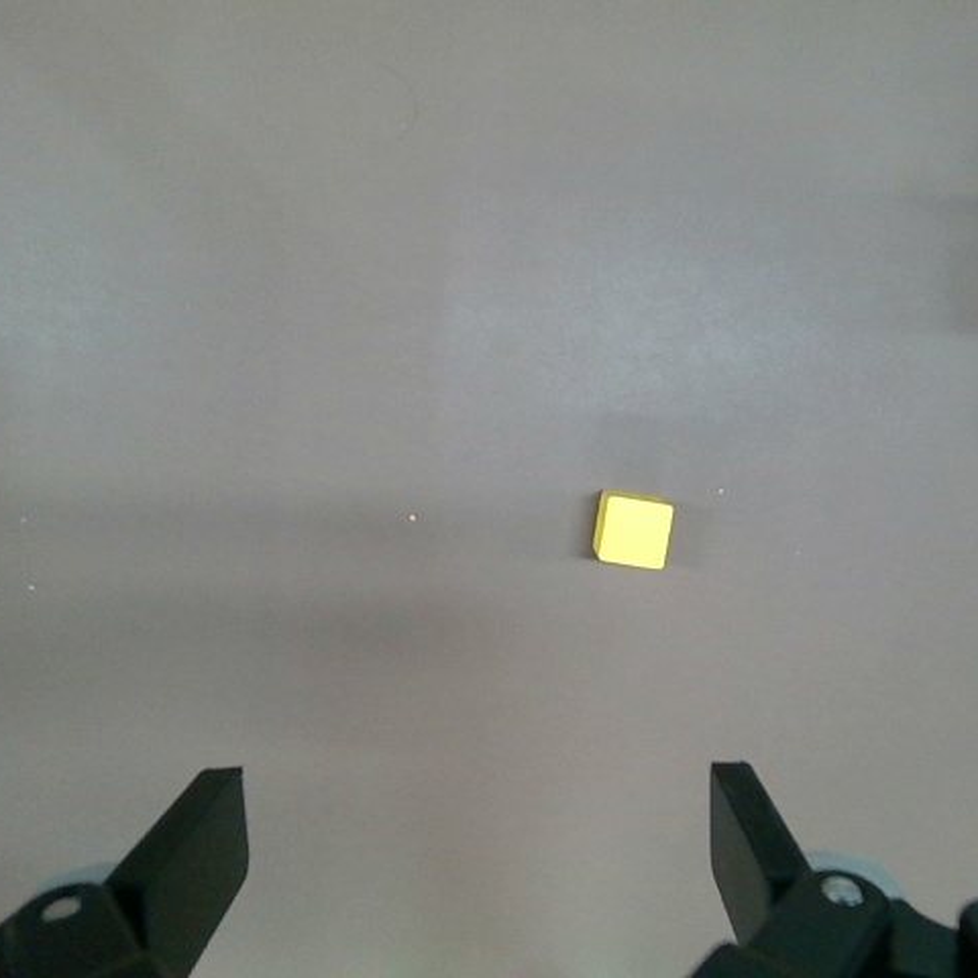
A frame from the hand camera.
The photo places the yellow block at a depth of 59 cm.
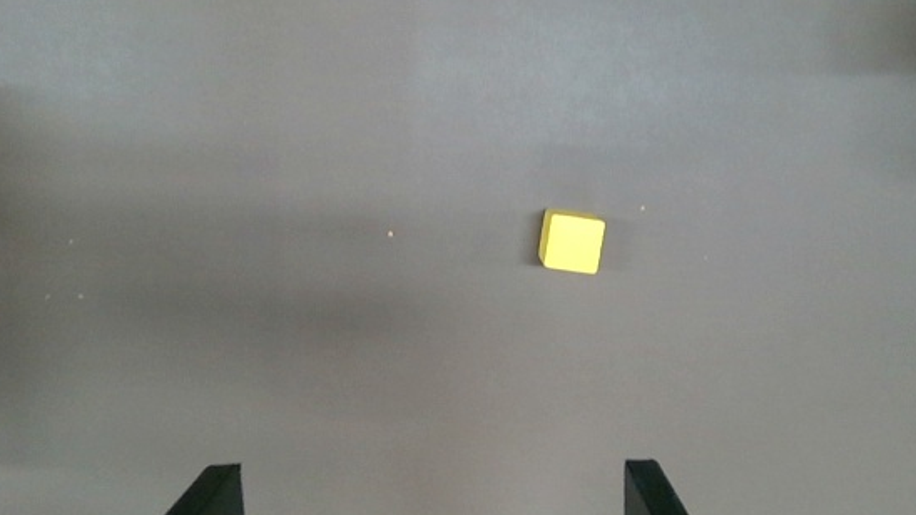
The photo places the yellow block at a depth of 59 cm.
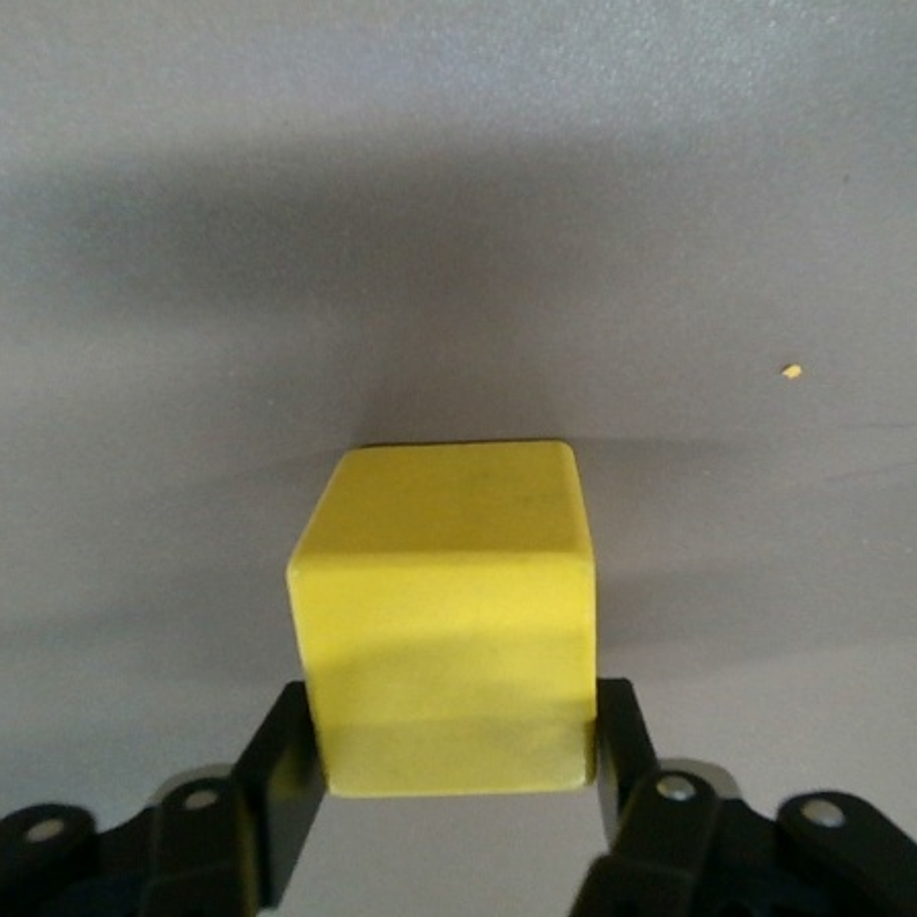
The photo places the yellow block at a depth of 13 cm.
